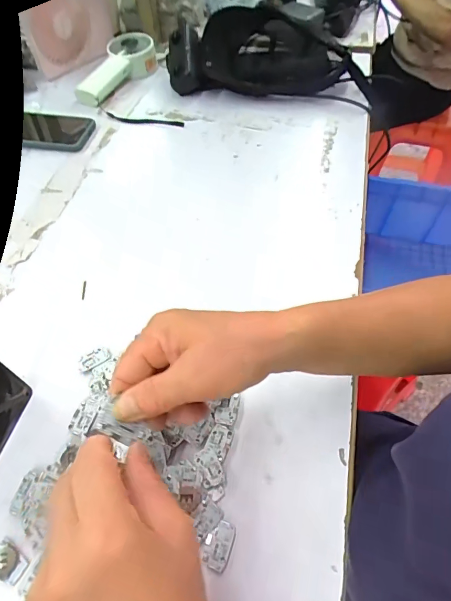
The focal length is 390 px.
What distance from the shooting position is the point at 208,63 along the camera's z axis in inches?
23.92

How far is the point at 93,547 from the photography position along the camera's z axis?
6.33 inches

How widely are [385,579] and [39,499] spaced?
0.241 m

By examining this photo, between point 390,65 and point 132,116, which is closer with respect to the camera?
point 132,116

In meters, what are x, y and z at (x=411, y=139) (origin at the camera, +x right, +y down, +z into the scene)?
(0.556, -0.480, 1.153)

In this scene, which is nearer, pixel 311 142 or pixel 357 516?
pixel 357 516

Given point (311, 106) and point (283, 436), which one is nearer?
point (283, 436)

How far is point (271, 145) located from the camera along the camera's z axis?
21.73 inches

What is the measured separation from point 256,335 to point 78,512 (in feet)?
0.424

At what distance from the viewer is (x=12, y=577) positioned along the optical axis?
0.903 feet

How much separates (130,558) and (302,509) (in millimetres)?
173

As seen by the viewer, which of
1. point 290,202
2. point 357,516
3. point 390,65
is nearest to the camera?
point 357,516

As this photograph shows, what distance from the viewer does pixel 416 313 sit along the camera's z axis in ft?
0.941

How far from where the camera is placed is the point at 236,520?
11.48 inches

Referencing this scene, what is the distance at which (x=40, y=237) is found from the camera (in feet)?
1.513

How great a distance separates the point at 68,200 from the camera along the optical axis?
1.628 ft

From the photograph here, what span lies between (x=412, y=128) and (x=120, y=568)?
50.06 inches

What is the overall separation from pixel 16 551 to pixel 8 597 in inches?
1.06

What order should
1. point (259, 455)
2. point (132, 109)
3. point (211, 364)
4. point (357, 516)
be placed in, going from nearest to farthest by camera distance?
point (211, 364) → point (357, 516) → point (259, 455) → point (132, 109)

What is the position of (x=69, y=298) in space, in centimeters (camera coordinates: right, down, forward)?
(-16.6, -0.3, 41.1)

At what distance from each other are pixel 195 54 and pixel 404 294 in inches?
20.49

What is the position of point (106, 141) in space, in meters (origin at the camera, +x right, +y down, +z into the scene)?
(-0.175, -0.234, 0.567)

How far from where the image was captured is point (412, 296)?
0.292 m
